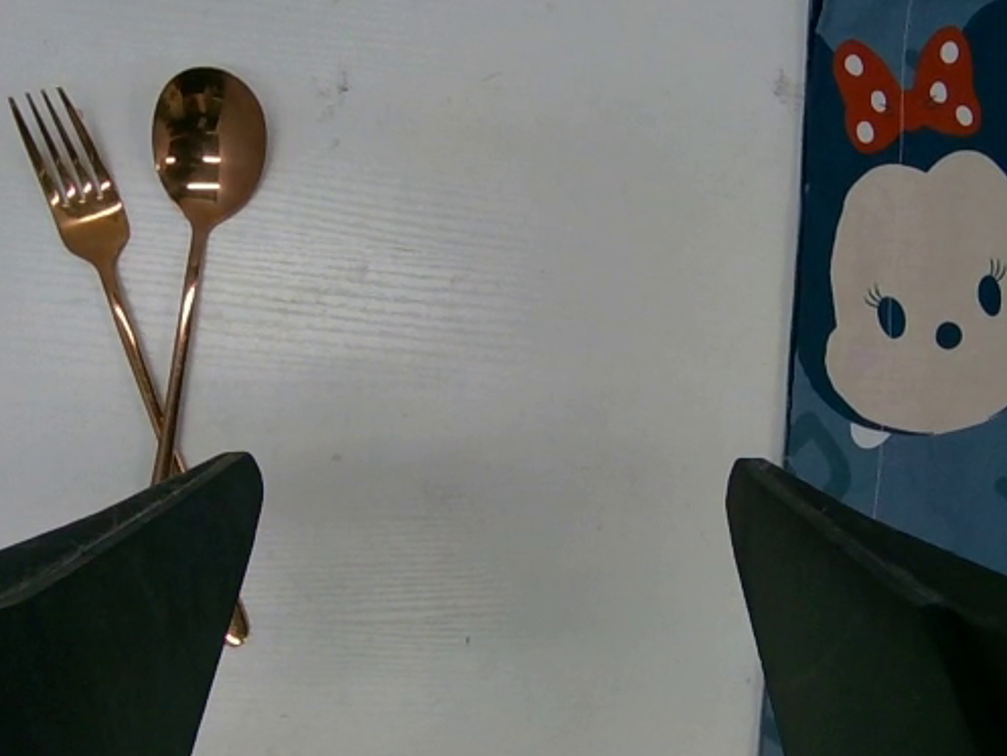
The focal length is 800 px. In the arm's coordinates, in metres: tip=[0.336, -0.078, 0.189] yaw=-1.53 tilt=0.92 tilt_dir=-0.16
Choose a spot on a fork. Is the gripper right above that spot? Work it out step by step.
Fork: pixel (82, 197)
Where the gripper would land: (402, 427)
Error right in the image ≈ -0.117 m
Error up in the image ≈ 0.085 m
Image right, in the arm's axes = (cos(yaw), sin(yaw)) = (cos(-1.53), sin(-1.53)) = (0.041, -0.999)
Image up, in the arm's axes = (-sin(yaw), cos(yaw)) = (0.999, 0.041)
Move = error right × image right + error up × image up = -0.117 × (0.041, -0.999) + 0.085 × (0.999, 0.041) = (0.080, 0.120) m
New position = tip + move = (0.336, -0.078) + (0.080, 0.120) = (0.416, 0.042) m
Distance to move = √(0.080² + 0.120²) = 0.144 m
Lined up (within 0.02 m)? 0.144 ≥ 0.02, so no
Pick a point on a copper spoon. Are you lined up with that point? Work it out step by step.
Copper spoon: pixel (209, 120)
Where the gripper would land: (402, 427)
Error right in the image ≈ -0.070 m
Error up in the image ≈ 0.108 m
Image right, in the arm's axes = (cos(yaw), sin(yaw)) = (cos(-1.53), sin(-1.53)) = (0.041, -0.999)
Image up, in the arm's axes = (-sin(yaw), cos(yaw)) = (0.999, 0.041)
Move = error right × image right + error up × image up = -0.070 × (0.041, -0.999) + 0.108 × (0.999, 0.041) = (0.105, 0.074) m
New position = tip + move = (0.336, -0.078) + (0.105, 0.074) = (0.441, -0.004) m
Distance to move = √(0.105² + 0.074²) = 0.128 m
Lined up (within 0.02 m)? 0.128 ≥ 0.02, so no
